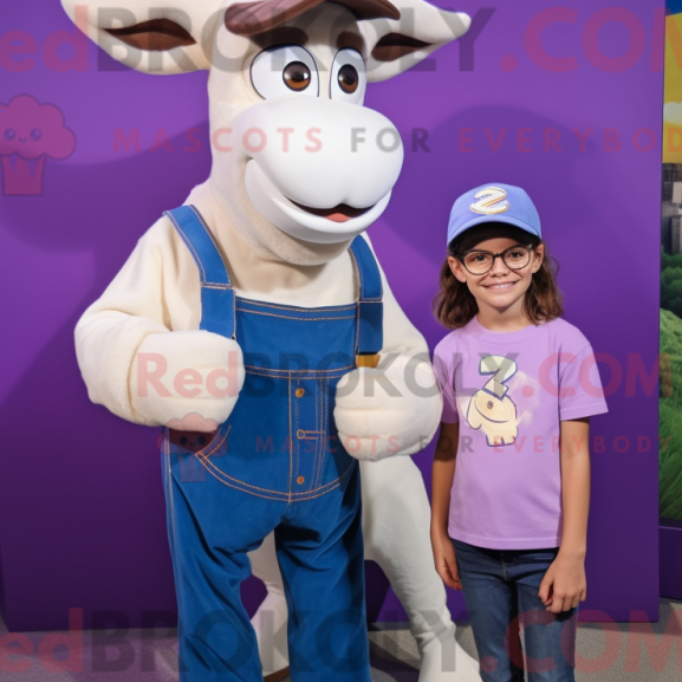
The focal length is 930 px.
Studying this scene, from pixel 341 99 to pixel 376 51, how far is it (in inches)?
8.8

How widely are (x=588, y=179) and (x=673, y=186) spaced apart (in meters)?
0.57

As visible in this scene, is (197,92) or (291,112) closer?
(291,112)

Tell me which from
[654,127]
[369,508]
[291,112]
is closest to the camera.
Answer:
[291,112]

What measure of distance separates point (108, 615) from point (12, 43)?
5.15ft

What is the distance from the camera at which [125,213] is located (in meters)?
2.51

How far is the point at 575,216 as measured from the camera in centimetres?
246

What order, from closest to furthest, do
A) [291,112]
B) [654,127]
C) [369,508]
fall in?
[291,112] → [369,508] → [654,127]

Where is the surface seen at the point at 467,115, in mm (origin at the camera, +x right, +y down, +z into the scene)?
(333, -591, 2469)

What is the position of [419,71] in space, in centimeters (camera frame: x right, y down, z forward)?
(20, -70, 247)

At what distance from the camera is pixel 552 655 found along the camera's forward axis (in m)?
1.50

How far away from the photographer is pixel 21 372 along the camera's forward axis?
255 centimetres

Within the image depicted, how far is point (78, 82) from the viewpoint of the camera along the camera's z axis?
2482mm

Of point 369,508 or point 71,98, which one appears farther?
point 71,98

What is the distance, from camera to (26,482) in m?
2.58

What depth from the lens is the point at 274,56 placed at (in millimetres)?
1620

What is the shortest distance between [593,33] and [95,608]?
6.78 ft

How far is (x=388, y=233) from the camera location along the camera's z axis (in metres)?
2.51

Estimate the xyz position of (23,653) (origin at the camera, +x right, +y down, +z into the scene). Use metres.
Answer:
(-0.86, 0.84, 2.49)

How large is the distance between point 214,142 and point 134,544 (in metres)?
1.36

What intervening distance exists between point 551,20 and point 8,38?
140 cm

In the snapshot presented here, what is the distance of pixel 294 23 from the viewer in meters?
1.61

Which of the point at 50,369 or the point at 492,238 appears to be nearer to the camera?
the point at 492,238
